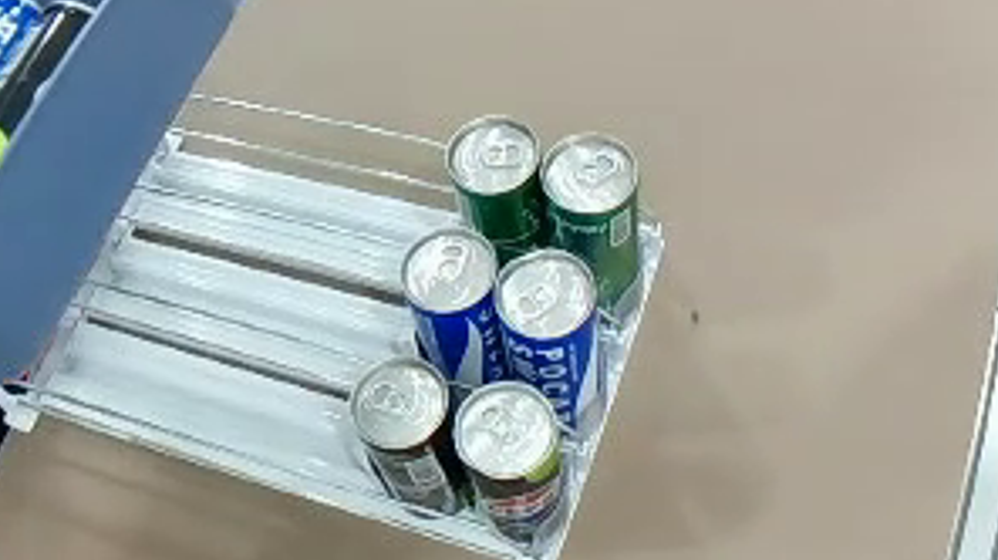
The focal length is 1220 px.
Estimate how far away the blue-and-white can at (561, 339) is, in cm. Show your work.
Real size: about 4.7 cm
Edge pixels: (506, 344), (597, 337)
Size in pixels = sqrt((597 - 506)^2 + (344 - 337)^2) = 91 px
Distance from the camera = focal length * real size / size in pixels = 1220 * 4.7 / 91 = 63.0 cm
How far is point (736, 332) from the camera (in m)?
0.726
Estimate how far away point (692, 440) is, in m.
0.703
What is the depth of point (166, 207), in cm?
84.4
